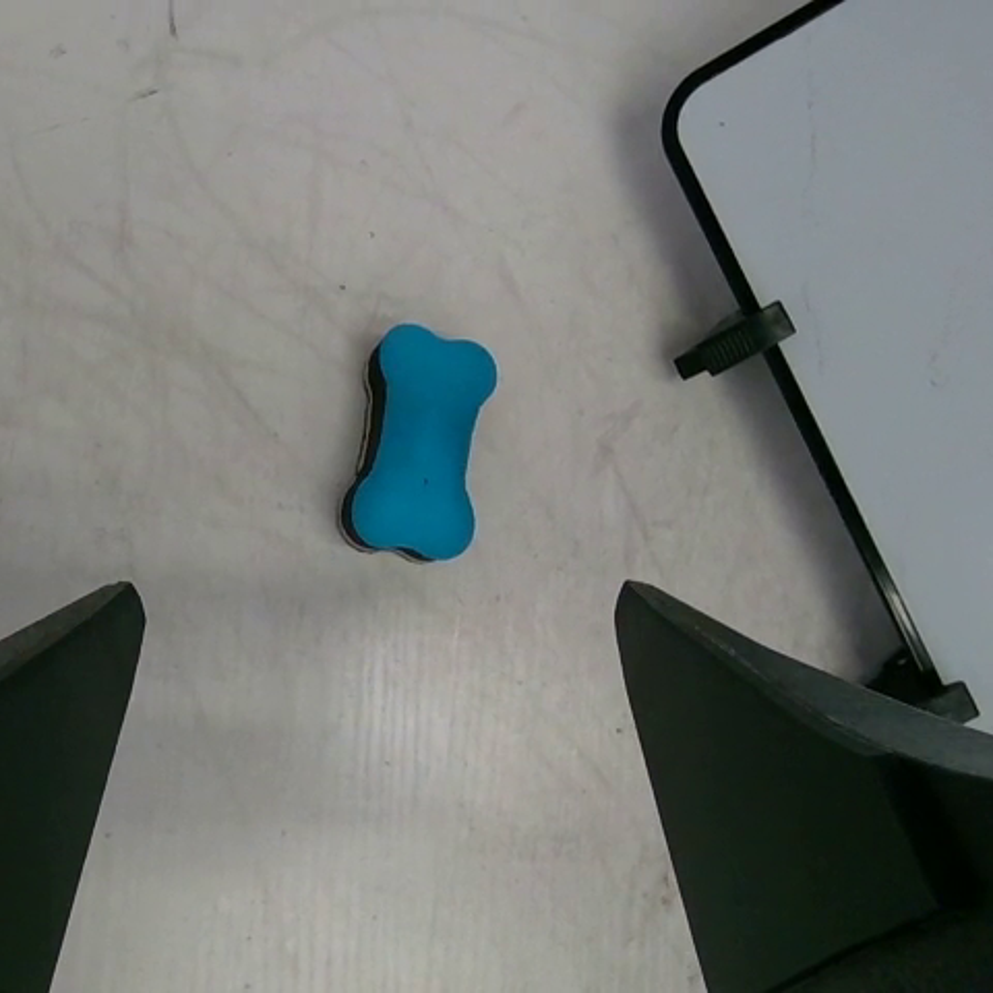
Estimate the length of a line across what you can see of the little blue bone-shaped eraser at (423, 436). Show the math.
Real span ≈ 7.1 cm
Edge pixels: (401, 555), (442, 338)
Span in pixels = √((442 - 401)² + (555 - 338)²) = 221 px
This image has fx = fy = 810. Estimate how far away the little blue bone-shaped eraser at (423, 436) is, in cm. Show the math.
Distance = focal length × real span / span in pixels = 810 × 7.1 / 221 = 26.0 cm
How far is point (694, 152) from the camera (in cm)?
29.0
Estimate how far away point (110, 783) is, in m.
0.23
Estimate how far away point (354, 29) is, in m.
0.29
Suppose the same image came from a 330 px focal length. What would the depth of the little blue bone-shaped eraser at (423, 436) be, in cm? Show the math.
Distance = focal length × real span / span in pixels = 330 × 7.1 / 221 = 10.6 cm
